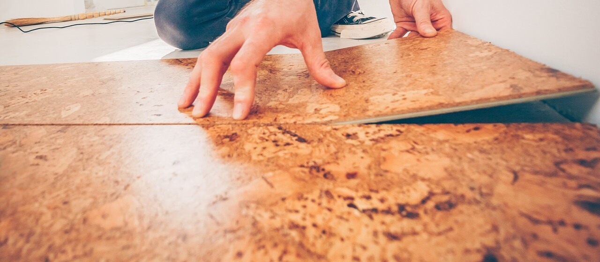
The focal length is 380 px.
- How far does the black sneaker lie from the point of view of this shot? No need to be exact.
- Approximately 36in.
